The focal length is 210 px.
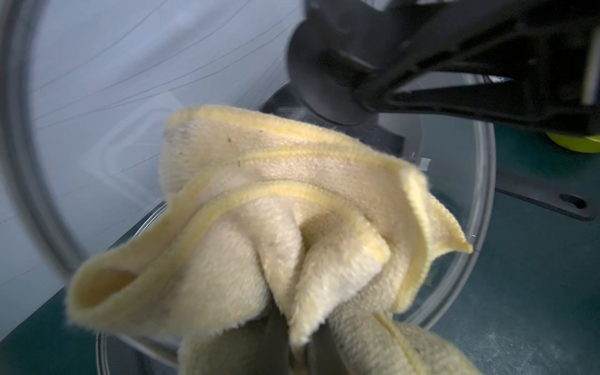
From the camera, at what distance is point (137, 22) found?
1.026 feet

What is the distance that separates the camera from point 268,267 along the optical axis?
0.241ft

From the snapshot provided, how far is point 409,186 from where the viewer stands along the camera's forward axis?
6.8cm

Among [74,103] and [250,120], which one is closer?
[250,120]

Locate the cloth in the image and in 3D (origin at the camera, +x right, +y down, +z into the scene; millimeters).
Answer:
(275, 227), at (-8, 15, 74)

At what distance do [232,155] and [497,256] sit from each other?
406 millimetres

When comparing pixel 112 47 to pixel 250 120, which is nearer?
pixel 250 120

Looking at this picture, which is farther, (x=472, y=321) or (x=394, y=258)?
(x=472, y=321)

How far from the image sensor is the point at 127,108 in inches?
13.92

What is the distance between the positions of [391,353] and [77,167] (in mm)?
482

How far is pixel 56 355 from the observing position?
38.9 centimetres

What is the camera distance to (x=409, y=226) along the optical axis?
0.232 feet

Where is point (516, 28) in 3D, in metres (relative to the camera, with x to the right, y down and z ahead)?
(0.064, -0.042, 0.061)

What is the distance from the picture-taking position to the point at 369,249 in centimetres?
6.9

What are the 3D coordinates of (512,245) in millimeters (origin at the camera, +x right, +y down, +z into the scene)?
(317, 87, 308)

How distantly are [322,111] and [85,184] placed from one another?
0.453 meters

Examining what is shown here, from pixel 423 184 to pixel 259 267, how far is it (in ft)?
0.205

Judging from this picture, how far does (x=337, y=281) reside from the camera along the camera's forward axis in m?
0.069
